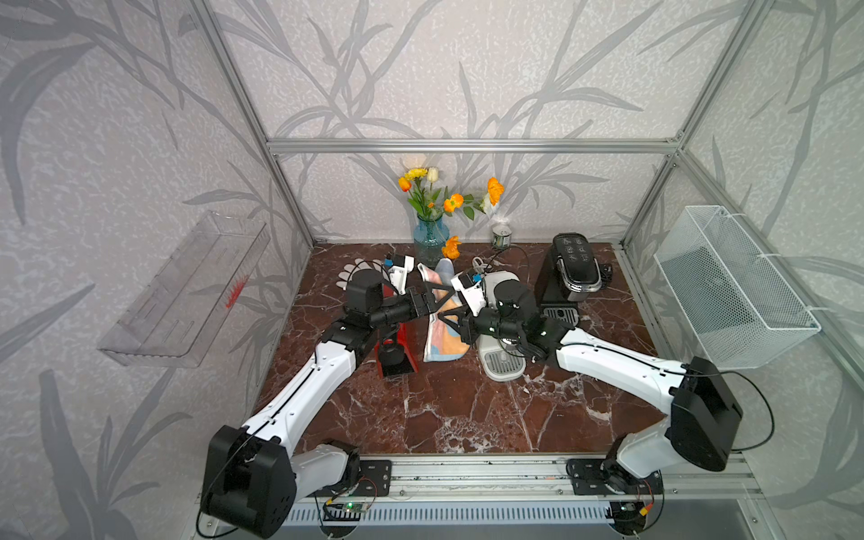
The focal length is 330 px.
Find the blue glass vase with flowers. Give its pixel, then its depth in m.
(432, 244), 1.078 m
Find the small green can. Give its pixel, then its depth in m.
(501, 235), 1.180 m
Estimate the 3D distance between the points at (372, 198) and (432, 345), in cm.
61.1
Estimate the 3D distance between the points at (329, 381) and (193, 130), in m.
0.645
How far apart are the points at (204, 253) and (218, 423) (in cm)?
40.8
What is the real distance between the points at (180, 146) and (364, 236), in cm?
62.9
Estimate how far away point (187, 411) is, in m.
0.712
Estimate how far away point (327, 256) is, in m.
1.201
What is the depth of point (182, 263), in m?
0.695
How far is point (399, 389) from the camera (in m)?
0.886
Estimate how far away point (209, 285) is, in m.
0.775
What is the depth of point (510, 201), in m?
1.150
